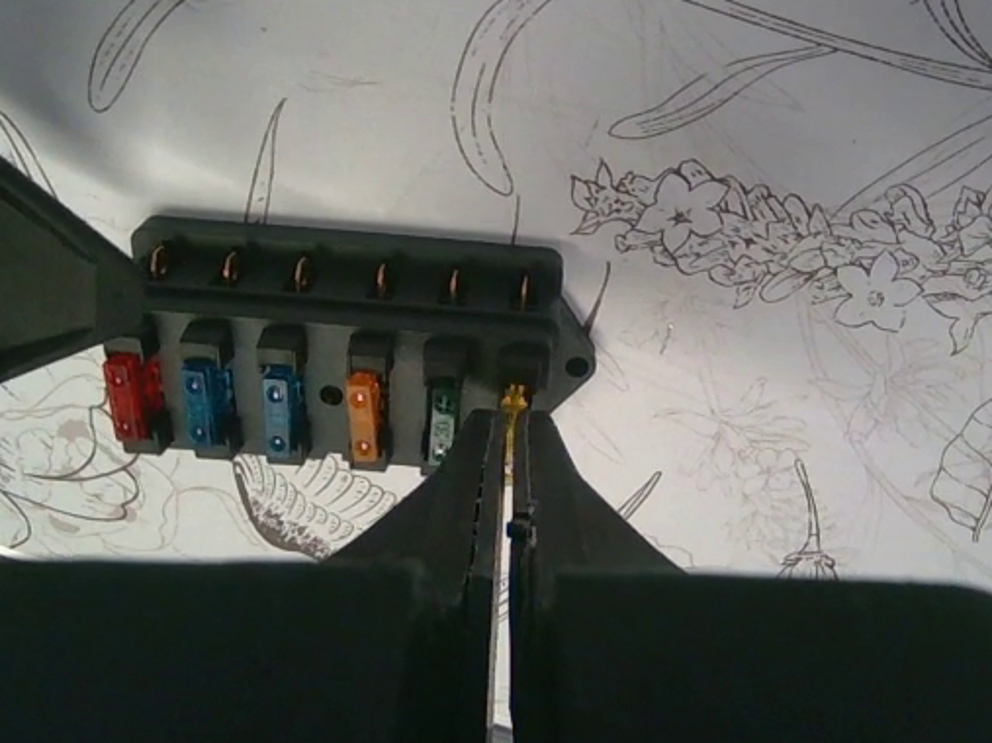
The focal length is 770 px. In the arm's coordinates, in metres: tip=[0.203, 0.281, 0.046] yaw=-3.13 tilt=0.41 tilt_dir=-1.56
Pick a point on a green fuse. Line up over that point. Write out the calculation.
Green fuse: pixel (443, 392)
Going straight down, the gripper lands at: (490, 384)
Gap right in the picture ≈ -0.010 m
Gap up in the picture ≈ 0.002 m
Picture right, in the arm's axes = (cos(yaw), sin(yaw)) = (cos(-3.13), sin(-3.13)) = (-1.000, -0.012)
Picture up, in the arm's axes = (-sin(yaw), cos(yaw)) = (0.012, -1.000)
Move = gap right × picture right + gap up × picture up = -0.010 × (-1.000, -0.012) + 0.002 × (0.012, -1.000) = (0.010, -0.002) m
Target = tip + move = (0.203, 0.281) + (0.010, -0.002) = (0.213, 0.279) m
Distance to move = √(0.010² + (-0.002)²) = 0.010 m
Lined up before the move (within 0.02 m)? 0.010 < 0.02, so yes
